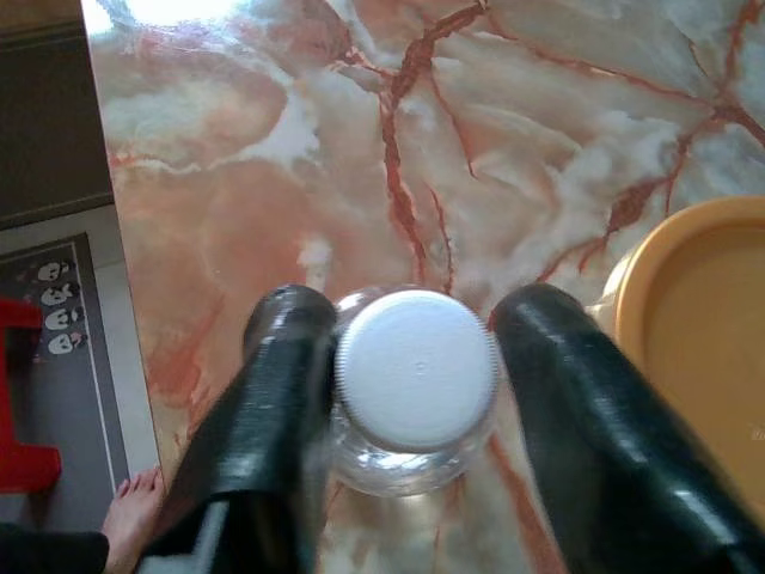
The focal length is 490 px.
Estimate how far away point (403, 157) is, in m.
0.254
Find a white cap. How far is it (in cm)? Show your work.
Location: (415, 370)
Edges: (416, 291), (416, 451)
Span in pixels = 451 - 291 = 160 px
Real span ≈ 3.0 cm
Distance from the camera = focal length * real span / span in pixels = 490 * 3.0 / 160 = 9.2 cm
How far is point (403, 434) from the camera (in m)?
0.083
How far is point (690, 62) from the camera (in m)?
0.290
